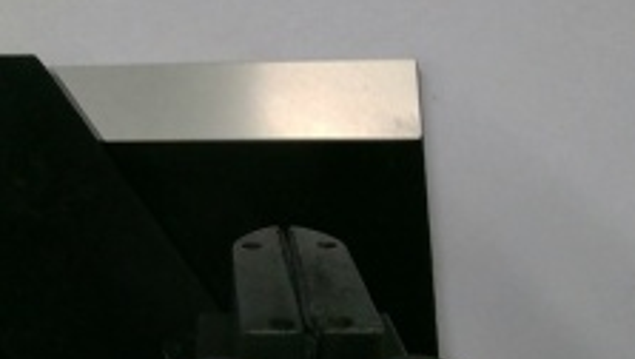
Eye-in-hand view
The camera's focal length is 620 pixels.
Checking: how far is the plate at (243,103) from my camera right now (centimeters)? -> 18.4 centimeters
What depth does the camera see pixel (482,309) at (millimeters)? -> 155 millimeters
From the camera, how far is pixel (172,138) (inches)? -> 7.0 inches
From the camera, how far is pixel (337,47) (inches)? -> 7.7 inches
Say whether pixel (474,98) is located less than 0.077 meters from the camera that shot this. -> No
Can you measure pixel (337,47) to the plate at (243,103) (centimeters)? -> 3.5 centimeters
